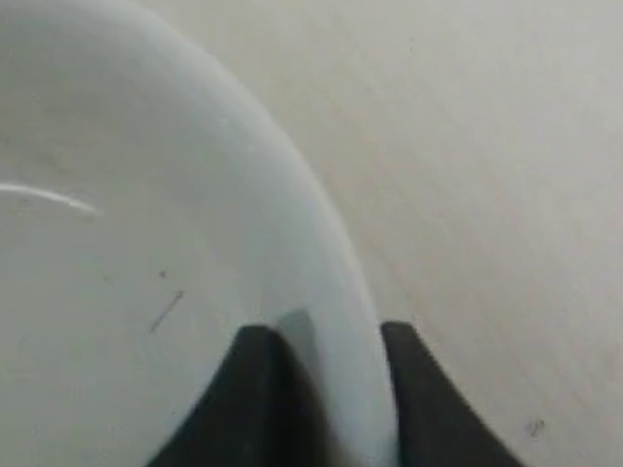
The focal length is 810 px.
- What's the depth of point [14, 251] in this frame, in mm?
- approximately 141 millimeters
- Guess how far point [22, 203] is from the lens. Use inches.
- approximately 5.5 inches
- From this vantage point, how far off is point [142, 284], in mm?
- approximately 142 millimeters
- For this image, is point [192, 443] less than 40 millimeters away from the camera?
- no
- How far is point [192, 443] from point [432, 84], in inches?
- approximately 3.7 inches
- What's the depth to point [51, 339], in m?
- approximately 0.141 meters
